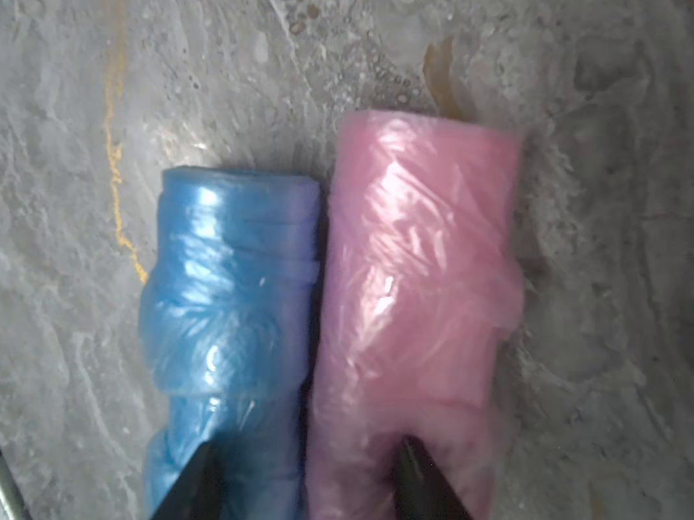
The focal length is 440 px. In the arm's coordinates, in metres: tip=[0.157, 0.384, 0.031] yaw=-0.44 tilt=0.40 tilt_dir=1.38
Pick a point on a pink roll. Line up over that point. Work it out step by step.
Pink roll: at (421, 272)
Going straight down, the gripper lands at: (316, 466)
Gap right in the image ≈ 0.021 m
Gap up in the image ≈ 0.041 m
Image right, in the arm's axes = (cos(yaw), sin(yaw)) = (cos(-0.44), sin(-0.44)) = (0.905, -0.426)
Image up, in the arm's axes = (-sin(yaw), cos(yaw)) = (0.426, 0.905)
Move = gap right × image right + gap up × image up = 0.021 × (0.905, -0.426) + 0.041 × (0.426, 0.905) = (0.036, 0.028) m
Target = tip + move = (0.157, 0.384) + (0.036, 0.028) = (0.193, 0.412) m
Distance to move = √(0.036² + 0.028²) = 0.046 m
Lined up before the move (within 0.02 m)? 0.046 ≥ 0.02, so no
